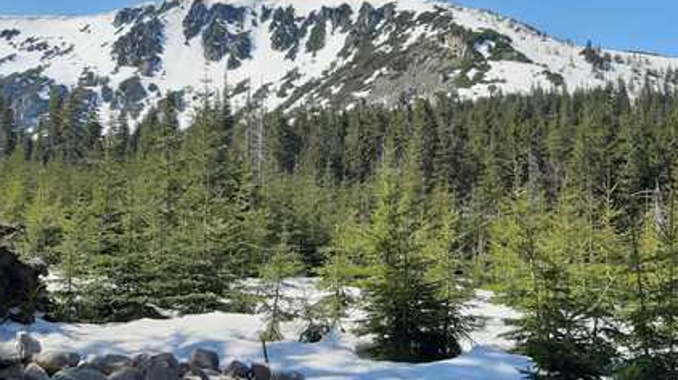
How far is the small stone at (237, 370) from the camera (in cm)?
940.6
